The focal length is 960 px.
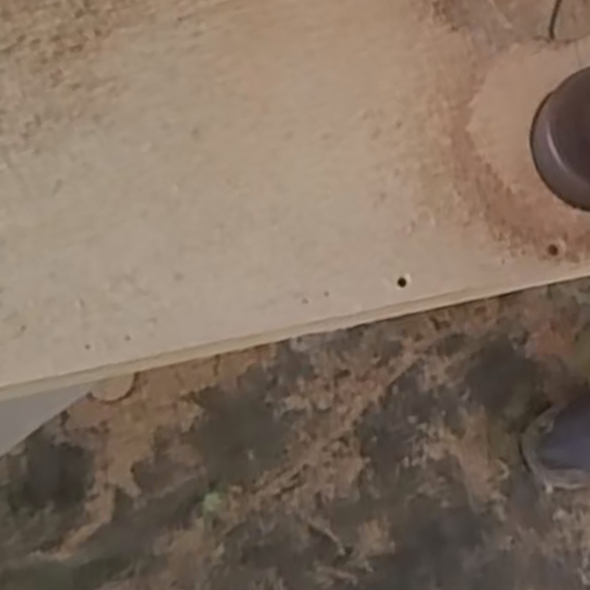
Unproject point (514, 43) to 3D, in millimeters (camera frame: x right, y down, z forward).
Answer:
(99, -115, 425)

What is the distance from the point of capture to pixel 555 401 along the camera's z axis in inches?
46.05

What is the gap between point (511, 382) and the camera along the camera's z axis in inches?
46.65

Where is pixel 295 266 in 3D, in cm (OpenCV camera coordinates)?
(0.1, -1.2, 41.0)

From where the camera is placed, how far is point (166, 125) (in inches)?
16.56

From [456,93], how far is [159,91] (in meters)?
0.13

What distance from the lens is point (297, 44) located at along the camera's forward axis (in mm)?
427

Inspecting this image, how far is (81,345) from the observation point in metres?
0.40

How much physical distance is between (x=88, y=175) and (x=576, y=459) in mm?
859

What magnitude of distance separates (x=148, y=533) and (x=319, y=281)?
2.704 ft

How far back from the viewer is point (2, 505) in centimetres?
117.0

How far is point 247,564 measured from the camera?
1155 mm

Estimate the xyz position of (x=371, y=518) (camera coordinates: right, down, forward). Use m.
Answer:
(0.094, 0.265, 1.165)

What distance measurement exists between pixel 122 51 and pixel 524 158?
0.18m

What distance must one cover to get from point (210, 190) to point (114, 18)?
90 mm

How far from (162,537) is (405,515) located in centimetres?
28.5

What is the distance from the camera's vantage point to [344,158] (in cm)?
41.8

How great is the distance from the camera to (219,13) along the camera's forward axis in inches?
16.94
